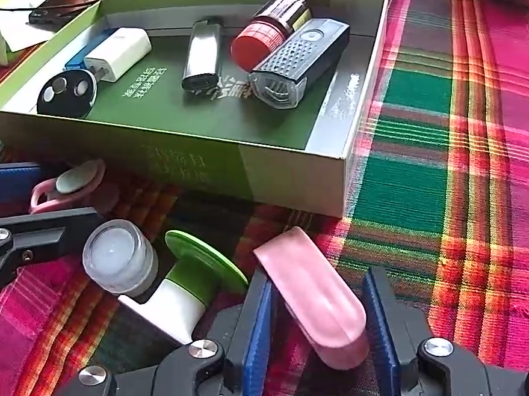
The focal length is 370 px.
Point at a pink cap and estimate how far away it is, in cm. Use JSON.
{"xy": [318, 310], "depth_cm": 10.5}
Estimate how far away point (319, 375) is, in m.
0.109
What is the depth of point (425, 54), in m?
0.222
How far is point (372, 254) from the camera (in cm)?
13.6
